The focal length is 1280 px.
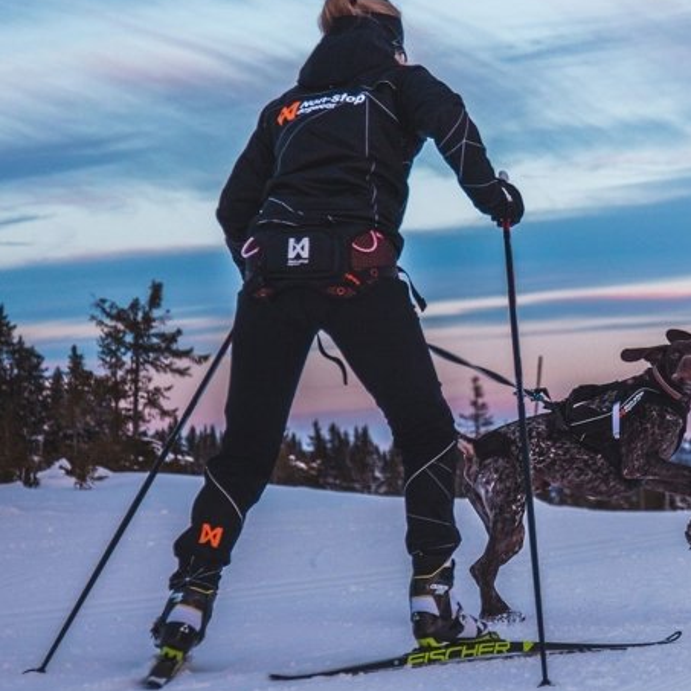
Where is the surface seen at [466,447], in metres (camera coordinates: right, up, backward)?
(0.60, -0.50, -6.31)

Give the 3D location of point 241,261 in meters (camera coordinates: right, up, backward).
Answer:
(-0.40, 0.33, -4.97)

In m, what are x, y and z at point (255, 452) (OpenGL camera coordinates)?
(-0.31, -0.37, -4.48)

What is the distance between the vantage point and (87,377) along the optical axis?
2601cm

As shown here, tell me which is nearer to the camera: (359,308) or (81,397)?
(359,308)

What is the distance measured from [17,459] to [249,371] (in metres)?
20.2

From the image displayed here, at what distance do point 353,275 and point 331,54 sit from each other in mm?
905

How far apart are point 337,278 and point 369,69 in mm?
817

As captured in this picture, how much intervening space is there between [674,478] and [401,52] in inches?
110

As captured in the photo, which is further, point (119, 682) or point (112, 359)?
point (112, 359)

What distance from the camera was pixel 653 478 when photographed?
6377 mm

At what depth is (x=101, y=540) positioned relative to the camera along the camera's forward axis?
36.6 ft

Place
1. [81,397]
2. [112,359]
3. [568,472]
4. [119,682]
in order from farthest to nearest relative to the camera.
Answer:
[112,359] → [81,397] → [568,472] → [119,682]

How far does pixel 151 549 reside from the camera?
10285mm

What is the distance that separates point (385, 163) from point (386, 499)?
12811 millimetres

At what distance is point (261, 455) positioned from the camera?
4491 millimetres

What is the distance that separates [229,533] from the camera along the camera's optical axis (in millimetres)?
4404

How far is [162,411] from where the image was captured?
4318 centimetres

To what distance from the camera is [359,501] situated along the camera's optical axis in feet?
56.8

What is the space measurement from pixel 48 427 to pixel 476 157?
141 feet

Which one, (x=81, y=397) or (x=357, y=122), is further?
(x=81, y=397)

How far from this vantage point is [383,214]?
449 cm

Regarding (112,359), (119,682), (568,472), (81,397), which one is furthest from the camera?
(112,359)
